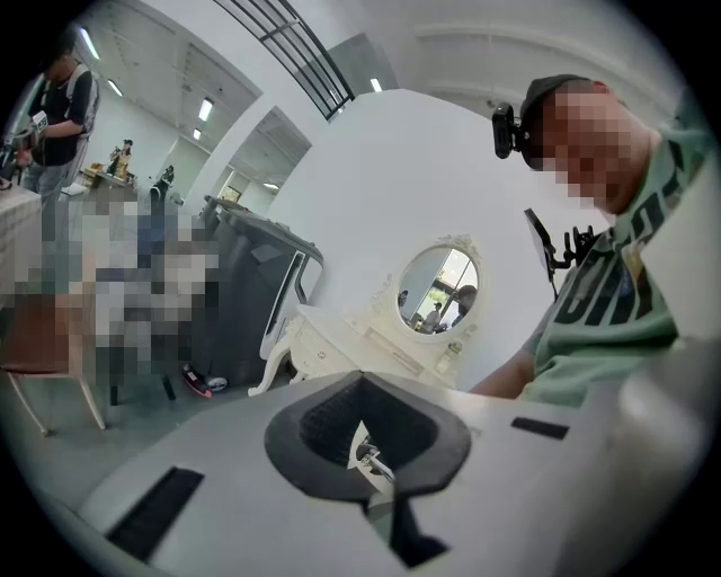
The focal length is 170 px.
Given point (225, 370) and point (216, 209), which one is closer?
point (216, 209)

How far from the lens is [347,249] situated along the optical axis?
131.8cm

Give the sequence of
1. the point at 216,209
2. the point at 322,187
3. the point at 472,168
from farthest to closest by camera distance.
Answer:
the point at 322,187
the point at 472,168
the point at 216,209

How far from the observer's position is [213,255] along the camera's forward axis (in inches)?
26.75

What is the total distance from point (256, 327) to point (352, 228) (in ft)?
3.30

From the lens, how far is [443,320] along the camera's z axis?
0.94 meters

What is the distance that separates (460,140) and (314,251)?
155.3 cm

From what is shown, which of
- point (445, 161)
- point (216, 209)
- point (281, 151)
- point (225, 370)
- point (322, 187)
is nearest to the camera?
point (216, 209)

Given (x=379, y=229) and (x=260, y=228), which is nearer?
(x=260, y=228)

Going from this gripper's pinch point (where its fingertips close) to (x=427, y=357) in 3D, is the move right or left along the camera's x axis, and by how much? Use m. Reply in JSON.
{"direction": "right", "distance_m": 0.375}

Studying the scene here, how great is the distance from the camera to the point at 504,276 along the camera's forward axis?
2.624ft

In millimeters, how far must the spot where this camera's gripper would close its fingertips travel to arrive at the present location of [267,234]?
833

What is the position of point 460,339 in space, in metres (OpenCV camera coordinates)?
(0.561, 0.295, 0.842)

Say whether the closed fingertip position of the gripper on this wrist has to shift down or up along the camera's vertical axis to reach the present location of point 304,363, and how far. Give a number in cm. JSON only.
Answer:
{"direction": "down", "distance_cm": 32.6}

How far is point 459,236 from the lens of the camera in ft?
3.09

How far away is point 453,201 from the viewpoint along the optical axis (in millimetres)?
1006

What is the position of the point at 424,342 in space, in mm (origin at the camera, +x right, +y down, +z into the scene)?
(377, 322, 928)

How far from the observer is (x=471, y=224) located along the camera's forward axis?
0.93 metres

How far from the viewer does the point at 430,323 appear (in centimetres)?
97.0

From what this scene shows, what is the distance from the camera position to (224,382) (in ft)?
2.73

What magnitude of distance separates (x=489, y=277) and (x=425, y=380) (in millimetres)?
676

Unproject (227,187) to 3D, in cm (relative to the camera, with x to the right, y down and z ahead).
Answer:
(-486.3, -365.4, 478.7)

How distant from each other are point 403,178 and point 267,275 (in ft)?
4.04

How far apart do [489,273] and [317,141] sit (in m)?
2.75

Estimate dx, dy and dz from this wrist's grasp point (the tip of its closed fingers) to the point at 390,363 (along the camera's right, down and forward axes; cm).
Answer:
(15.7, 35.6, 74.2)

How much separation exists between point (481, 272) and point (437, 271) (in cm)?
26.4

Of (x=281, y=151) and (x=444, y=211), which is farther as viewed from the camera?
(x=281, y=151)
